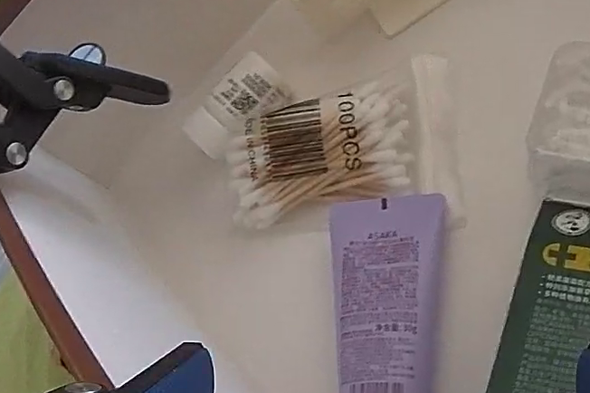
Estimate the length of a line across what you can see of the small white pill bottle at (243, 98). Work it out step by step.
Actual size ≈ 4.8 cm
Opposite edges: (193, 143), (275, 71)
Size in the image = √((275 - 193)² + (143 - 71)²) = 109 px
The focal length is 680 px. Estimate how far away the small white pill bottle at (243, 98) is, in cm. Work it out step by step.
Depth = focal length · actual size / size in the image = 680 · 4.8 / 109 = 29.9 cm
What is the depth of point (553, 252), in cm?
22.0
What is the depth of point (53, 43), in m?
0.257
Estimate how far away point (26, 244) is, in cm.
18.0
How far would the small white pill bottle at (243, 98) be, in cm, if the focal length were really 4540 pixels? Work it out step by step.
Depth = focal length · actual size / size in the image = 4540 · 4.8 / 109 = 199.9 cm
